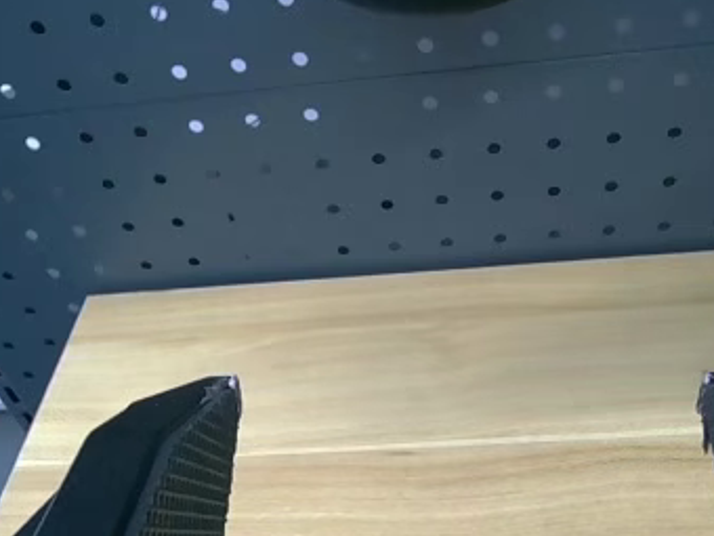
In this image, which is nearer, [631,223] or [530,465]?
[530,465]

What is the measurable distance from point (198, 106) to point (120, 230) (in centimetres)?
8.8

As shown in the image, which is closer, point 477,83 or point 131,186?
point 477,83

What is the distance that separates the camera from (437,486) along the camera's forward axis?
0.971ft

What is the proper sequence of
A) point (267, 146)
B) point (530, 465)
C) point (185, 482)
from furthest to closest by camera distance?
point (267, 146), point (530, 465), point (185, 482)

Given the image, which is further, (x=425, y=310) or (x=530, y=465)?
(x=425, y=310)

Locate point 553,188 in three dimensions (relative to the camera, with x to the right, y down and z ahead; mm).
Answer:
(84, -34, 354)

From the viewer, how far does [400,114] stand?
1.083 feet

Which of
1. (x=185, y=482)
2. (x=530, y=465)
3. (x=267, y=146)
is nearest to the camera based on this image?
(x=185, y=482)

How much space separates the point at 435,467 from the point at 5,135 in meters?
0.225

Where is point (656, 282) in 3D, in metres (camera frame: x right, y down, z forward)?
(0.129, 0.006, 0.351)

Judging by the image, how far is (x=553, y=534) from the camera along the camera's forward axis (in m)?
0.273

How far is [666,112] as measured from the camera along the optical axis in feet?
1.051

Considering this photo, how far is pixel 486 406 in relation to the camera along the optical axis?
1.043 ft

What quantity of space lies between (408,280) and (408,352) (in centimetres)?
4.7

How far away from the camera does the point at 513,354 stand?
1.098 feet

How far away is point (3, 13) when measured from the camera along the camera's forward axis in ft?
1.026

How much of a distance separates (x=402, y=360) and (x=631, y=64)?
0.145 m

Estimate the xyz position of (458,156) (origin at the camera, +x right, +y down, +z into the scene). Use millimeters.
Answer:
(42, -46, 345)

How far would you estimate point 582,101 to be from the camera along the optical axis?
32.0 centimetres

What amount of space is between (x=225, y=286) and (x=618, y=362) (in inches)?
7.44

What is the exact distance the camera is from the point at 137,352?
0.374 meters

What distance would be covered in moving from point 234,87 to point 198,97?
0.051ft
